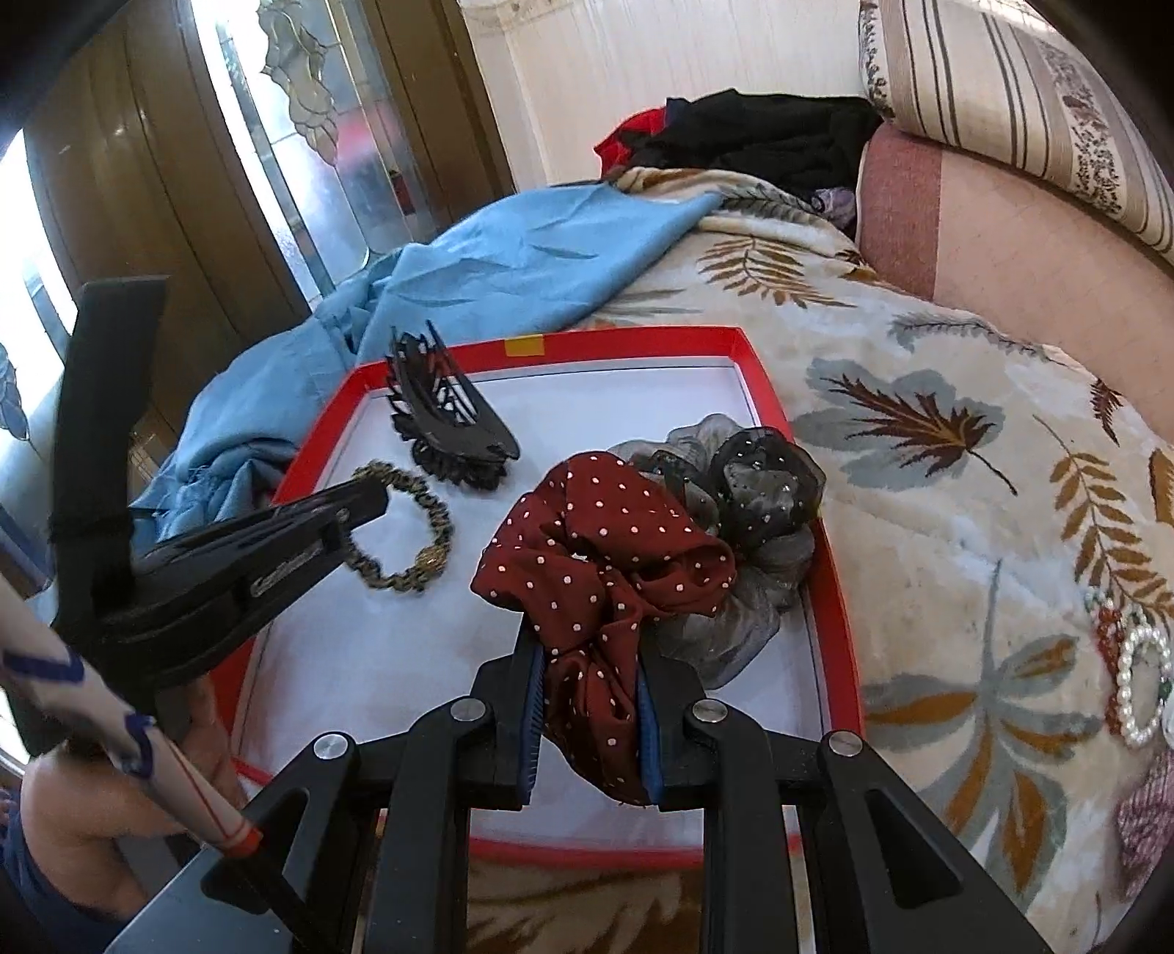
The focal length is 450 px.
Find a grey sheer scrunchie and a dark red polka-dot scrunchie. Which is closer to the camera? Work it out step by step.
Grey sheer scrunchie: at (743, 485), depth ≈ 13.4 cm
Dark red polka-dot scrunchie: at (596, 551), depth ≈ 10.4 cm
Compare the depths: 10.4 < 13.4
Answer: dark red polka-dot scrunchie
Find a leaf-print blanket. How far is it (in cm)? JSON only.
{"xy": [952, 571], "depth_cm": 15.2}
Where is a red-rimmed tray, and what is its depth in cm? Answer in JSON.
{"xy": [348, 660], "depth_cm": 17.4}
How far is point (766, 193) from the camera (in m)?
0.410
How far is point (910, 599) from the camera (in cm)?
15.2
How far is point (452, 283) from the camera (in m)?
0.409
